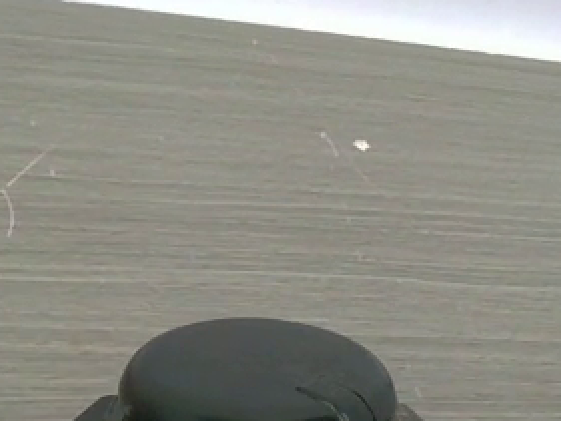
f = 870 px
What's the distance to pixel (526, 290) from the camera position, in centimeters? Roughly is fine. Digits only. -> 38
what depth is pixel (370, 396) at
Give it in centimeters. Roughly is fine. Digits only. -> 12
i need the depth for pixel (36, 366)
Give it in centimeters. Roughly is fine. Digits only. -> 30
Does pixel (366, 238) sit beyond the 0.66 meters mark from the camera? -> no
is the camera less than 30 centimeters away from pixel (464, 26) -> no
